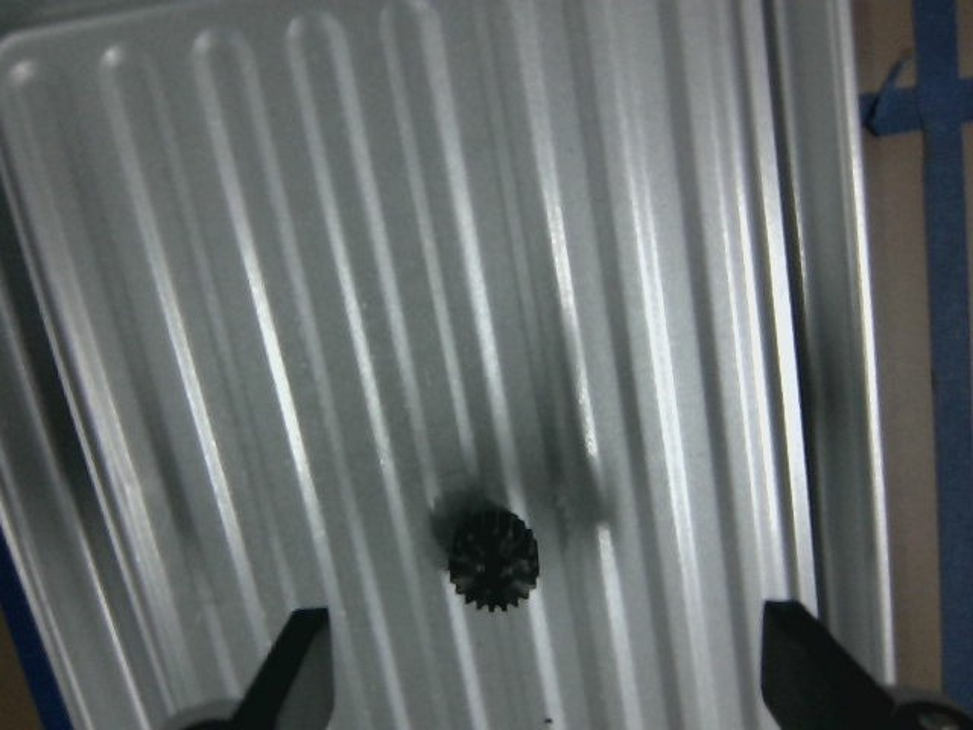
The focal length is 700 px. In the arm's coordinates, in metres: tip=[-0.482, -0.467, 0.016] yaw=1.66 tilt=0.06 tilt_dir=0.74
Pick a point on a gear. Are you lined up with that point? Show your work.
Gear: pixel (494, 569)
Going straight down, the gripper lands at: (535, 588)
Error right in the picture: about -0.010 m
Error up in the picture: about 0.011 m
Picture right, in the arm's axes = (cos(yaw), sin(yaw)) = (cos(1.66), sin(1.66)) = (-0.089, 0.996)
Picture up, in the arm's axes = (-sin(yaw), cos(yaw)) = (-0.996, -0.089)
Move = error right * picture right + error up * picture up = -0.010 * (-0.089, 0.996) + 0.011 * (-0.996, -0.089) = (-0.010, -0.011) m
New position = tip + move = (-0.482, -0.467) + (-0.010, -0.011) = (-0.492, -0.478) m
Distance to move = sqrt((-0.010)^2 + (-0.011)^2) = 0.015 m
Lined up (within 0.02 m)? 0.015 < 0.02, so yes
